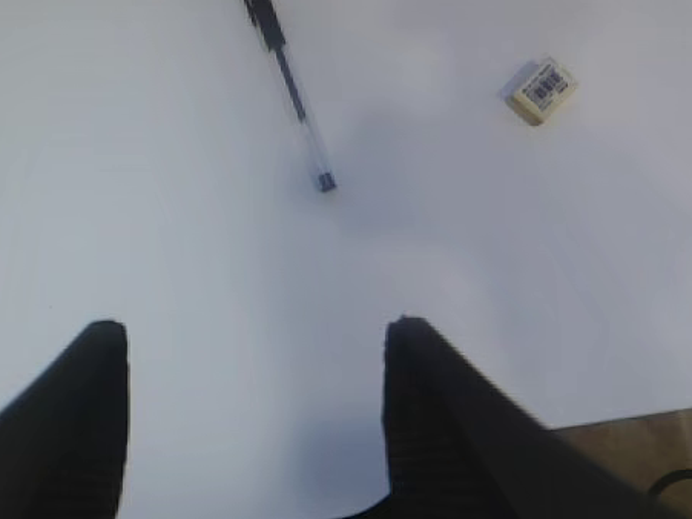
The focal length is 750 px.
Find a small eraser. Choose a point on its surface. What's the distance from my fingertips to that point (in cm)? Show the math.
Where the fingertips would meet: at (259, 373), depth ≈ 12.0 cm
Small eraser: at (548, 85), depth ≈ 41.1 cm
Forward = object depth − fingertip depth = 41.1 − 12.0 = 29.1 cm
Right of the fingertips ≈ 16.2 cm
Down from the fingertips ≈ -8.0 cm
Distance = √(forward² + right² + down²) = √(29.1² + 16.2² + (-8.0)²) = 34.3 cm
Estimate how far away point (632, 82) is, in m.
0.428
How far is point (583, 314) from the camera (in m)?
0.397
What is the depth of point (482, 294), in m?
0.394
